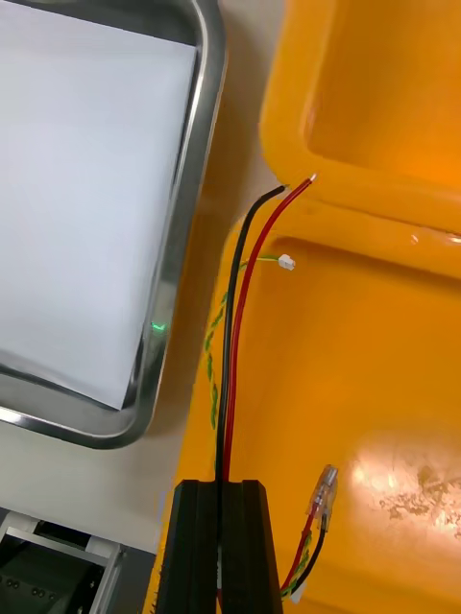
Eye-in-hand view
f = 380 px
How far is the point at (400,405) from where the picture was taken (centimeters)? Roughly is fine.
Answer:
The estimated depth of the point at (400,405) from the camera is 23 centimeters.
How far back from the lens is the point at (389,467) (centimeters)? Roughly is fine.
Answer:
The point at (389,467) sits 24 centimeters from the camera.
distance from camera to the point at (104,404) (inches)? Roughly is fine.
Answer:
In this image, the depth of the point at (104,404) is roughly 10 inches.
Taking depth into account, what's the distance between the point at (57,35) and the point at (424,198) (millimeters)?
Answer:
The point at (57,35) and the point at (424,198) sit about 194 millimeters from each other.
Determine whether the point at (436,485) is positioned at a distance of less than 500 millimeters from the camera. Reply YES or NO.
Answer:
YES
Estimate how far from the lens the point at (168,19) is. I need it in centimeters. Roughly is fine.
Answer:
The point at (168,19) sits 17 centimeters from the camera.
